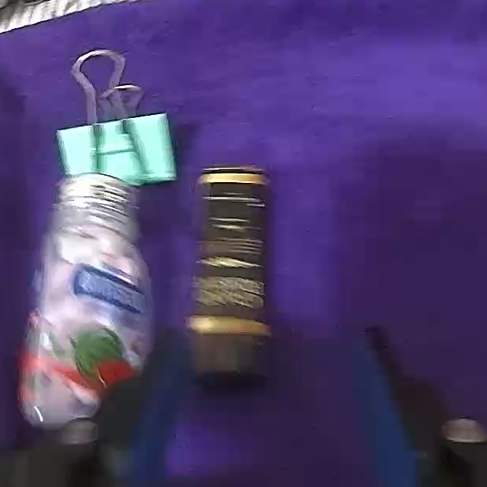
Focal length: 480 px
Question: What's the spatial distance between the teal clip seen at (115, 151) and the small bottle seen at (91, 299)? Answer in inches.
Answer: 2.7 inches

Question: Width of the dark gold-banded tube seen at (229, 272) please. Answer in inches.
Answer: 0.9 inches

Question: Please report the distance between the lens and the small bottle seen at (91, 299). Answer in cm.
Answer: 12.8 centimeters

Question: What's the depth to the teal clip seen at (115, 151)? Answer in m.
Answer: 0.174 meters

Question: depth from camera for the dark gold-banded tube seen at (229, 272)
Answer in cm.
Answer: 15.7 centimeters

